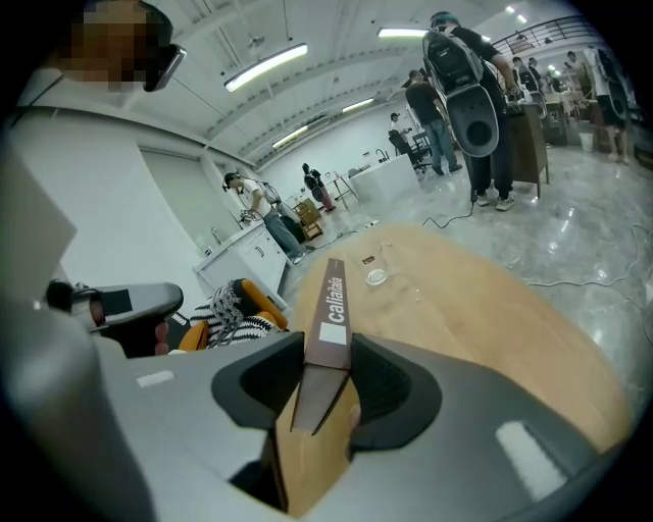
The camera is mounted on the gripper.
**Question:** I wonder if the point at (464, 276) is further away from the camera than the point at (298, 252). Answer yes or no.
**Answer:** No

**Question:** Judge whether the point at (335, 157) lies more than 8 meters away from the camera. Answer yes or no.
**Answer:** No

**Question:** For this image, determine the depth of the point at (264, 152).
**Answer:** 4.09 meters

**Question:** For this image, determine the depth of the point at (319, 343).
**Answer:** 0.10 meters

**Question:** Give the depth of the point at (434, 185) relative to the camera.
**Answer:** 1.88 meters

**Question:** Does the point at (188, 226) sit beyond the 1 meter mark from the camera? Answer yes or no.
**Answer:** Yes

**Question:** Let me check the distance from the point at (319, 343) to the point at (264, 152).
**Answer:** 5.63 meters

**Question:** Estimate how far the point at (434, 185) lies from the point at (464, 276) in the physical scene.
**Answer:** 2.36 meters

